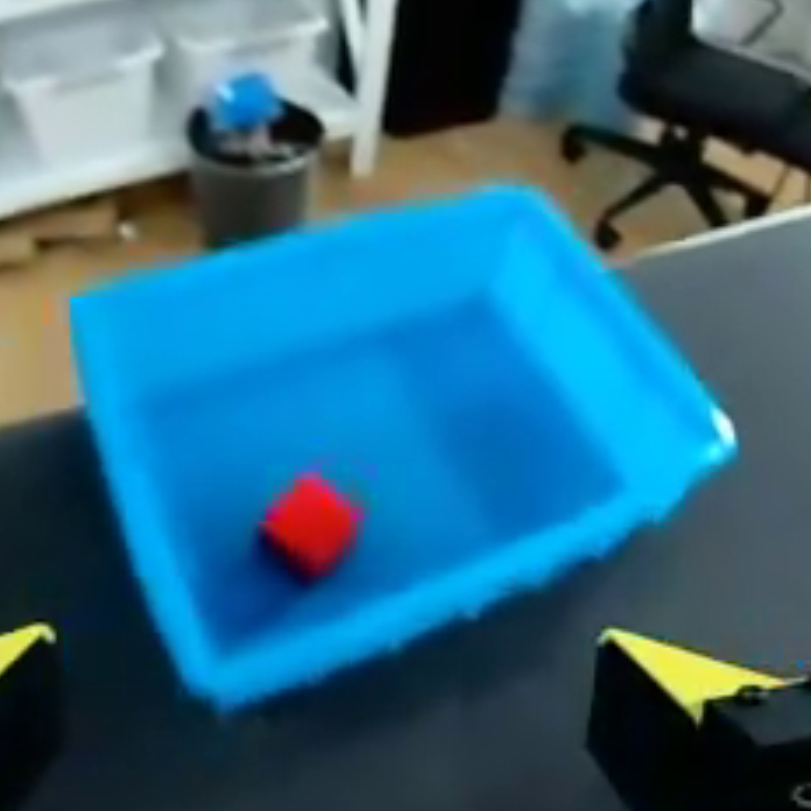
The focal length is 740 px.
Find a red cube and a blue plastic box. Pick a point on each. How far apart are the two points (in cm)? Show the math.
Red cube: at (312, 526), depth ~ 27.6 cm
Blue plastic box: at (438, 354), depth ~ 36.9 cm
Gap in the image plane ~ 9.1 cm
Depth gap = 36.9 - 27.6 = 9.3 cm
Straight-line distance = sqrt(gap in the image plane**2 + depth gap**2) = sqrt(9.1**2 + 9.3**2) = 13.0 cm
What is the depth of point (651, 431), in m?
0.305
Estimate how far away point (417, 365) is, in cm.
36.5
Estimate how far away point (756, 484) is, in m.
0.337
